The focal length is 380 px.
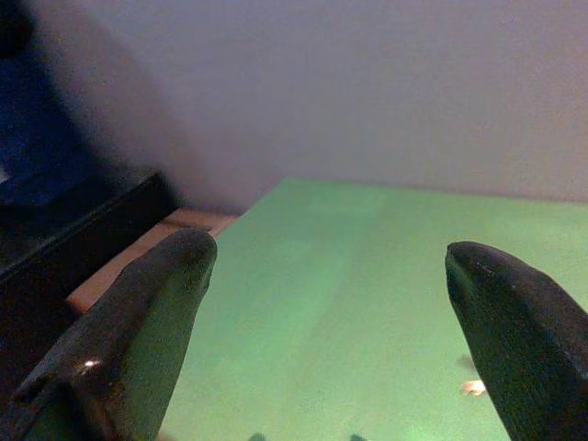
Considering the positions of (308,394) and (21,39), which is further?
(21,39)

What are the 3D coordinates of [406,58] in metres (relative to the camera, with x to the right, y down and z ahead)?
(0.134, -0.199, 0.447)

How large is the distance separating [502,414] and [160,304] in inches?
2.87

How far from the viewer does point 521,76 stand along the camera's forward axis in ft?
1.32

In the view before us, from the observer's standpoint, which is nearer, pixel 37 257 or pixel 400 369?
pixel 400 369

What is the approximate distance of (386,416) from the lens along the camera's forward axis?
28.9cm

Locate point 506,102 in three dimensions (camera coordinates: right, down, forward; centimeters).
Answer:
(24.2, -13.8, 42.3)

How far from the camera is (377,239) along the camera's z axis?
0.47 metres

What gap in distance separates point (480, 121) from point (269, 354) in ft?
1.20

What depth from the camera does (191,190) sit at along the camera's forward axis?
821 millimetres

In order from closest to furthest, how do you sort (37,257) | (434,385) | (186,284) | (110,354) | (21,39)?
(110,354), (186,284), (434,385), (37,257), (21,39)

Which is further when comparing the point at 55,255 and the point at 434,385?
the point at 55,255

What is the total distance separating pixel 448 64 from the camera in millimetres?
429

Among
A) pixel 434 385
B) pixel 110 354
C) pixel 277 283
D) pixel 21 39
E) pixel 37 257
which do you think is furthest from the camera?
pixel 21 39

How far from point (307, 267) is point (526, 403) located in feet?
1.27

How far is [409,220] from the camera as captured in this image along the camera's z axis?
49.0 centimetres

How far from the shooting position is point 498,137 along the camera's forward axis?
1.475 feet

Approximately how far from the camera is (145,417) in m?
0.07

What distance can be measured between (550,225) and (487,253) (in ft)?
1.41

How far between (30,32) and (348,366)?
91.7cm

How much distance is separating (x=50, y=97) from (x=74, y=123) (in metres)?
0.07

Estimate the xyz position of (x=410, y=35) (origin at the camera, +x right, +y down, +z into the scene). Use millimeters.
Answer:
(133, -219, 430)

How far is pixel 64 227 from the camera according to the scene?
70.7cm
